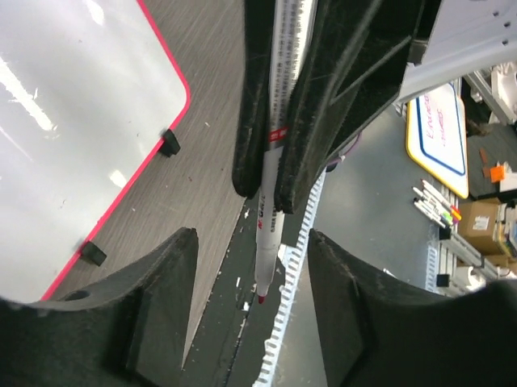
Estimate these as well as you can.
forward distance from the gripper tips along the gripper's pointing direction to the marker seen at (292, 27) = 0.009m
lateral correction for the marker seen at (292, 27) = right
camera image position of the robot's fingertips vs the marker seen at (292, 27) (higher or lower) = lower
